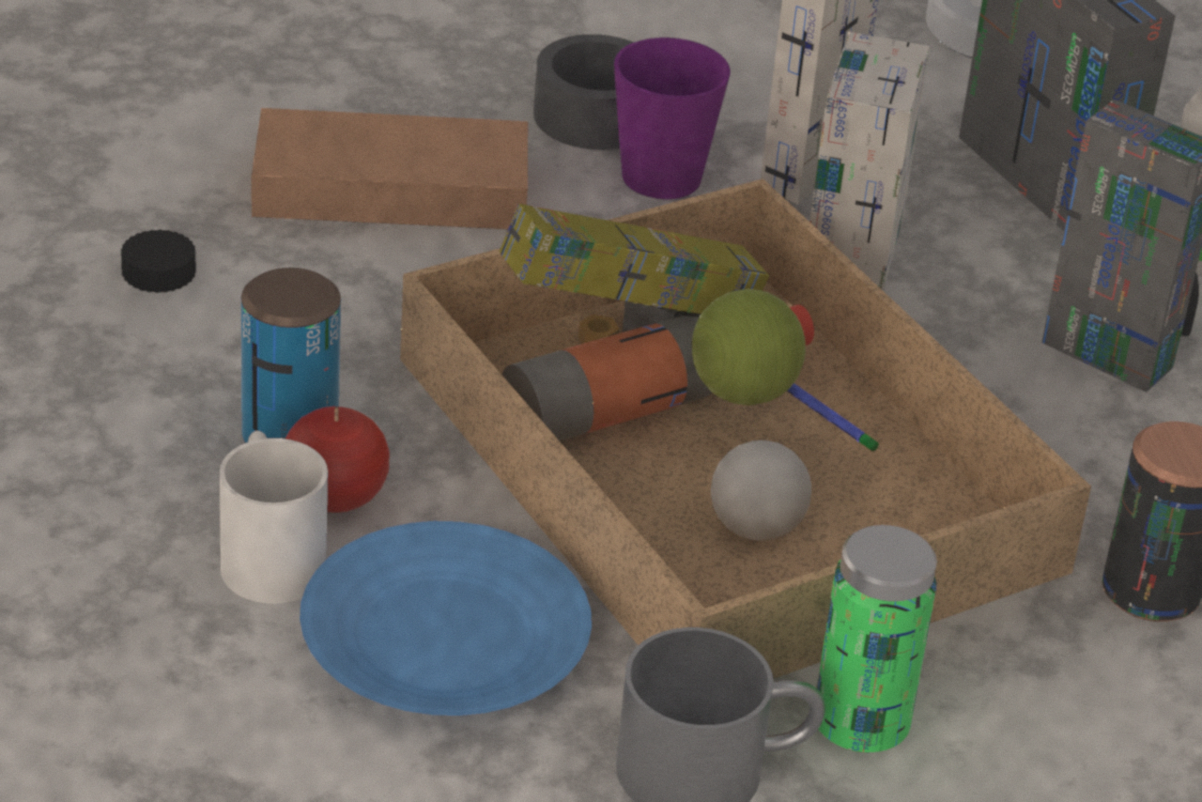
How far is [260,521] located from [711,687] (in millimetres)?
301

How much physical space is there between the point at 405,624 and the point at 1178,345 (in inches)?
26.06

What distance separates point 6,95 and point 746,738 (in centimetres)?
94.3

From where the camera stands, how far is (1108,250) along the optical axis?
6.824 ft

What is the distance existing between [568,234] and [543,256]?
0.024 metres

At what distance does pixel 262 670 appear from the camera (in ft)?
5.967

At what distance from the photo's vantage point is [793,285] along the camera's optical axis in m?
2.159

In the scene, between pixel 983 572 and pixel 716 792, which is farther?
pixel 983 572

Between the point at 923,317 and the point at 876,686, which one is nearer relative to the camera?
the point at 876,686

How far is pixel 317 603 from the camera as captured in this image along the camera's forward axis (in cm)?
184.7

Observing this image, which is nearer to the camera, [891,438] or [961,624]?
[961,624]

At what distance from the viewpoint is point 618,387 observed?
78.65 inches

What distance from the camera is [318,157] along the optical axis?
2.219 m

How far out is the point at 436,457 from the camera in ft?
6.561

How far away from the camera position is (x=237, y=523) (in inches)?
72.36

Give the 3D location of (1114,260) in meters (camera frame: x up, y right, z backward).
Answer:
(0.100, 0.366, -2.081)

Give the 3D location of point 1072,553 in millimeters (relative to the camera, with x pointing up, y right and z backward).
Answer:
(-101, 313, -1937)

